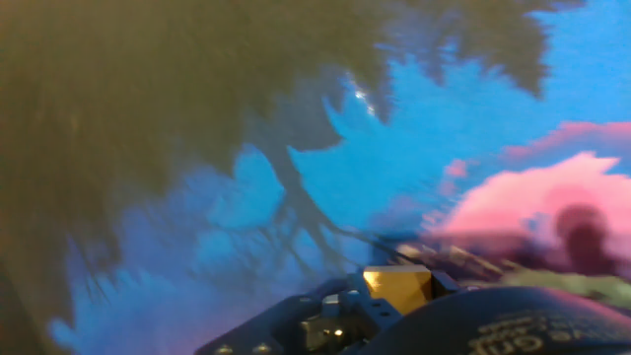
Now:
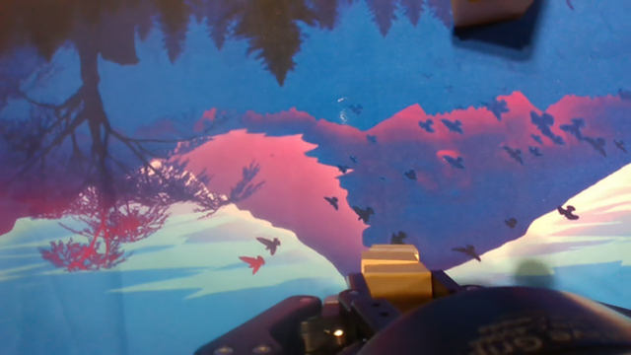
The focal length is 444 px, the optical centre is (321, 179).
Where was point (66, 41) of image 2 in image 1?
[244, 146]
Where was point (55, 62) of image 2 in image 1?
[240, 175]
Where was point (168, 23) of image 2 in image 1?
[362, 78]
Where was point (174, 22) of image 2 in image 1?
[369, 74]
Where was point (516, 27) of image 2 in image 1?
out of view
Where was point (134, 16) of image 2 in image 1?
[317, 85]
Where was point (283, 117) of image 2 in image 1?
[557, 141]
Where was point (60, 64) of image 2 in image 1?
[247, 175]
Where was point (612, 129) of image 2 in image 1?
out of view
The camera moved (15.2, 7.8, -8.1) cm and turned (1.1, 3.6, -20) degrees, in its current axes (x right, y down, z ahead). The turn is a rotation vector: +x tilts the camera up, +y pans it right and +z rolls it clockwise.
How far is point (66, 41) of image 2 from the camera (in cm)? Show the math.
Match in image 1: (244, 146)
Lens distortion: small
With the camera's turn undone = (244, 146) rotated by (-1.1, -3.6, 20) degrees = (230, 125)
Parallax in x = 230 - 66 = 164 px
Pixels from centre = 230 - 321 = -91 px
Depth = (focal length × move right - pixels from centre × move ahead) / parallax = (444 × 15.2 - (-91) × (-8.1)) / 164 = (6748.8 - 737.1) / 164 = 6011.7 / 164 = 36.7 cm
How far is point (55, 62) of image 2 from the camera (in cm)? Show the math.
Match in image 1: (240, 175)
Lens distortion: small
With the camera's turn undone = (240, 175) rotated by (-1.1, -3.6, 20) degrees = (216, 151)
Parallax in x = 216 - 55 = 161 px
Pixels from centre = 216 - 321 = -105 px
Depth = (focal length × move right - pixels from centre × move ahead) / parallax = (444 × 15.2 - (-105) × (-8.1)) / 161 = (6748.8 - 850.5) / 161 = 5898.3 / 161 = 36.6 cm
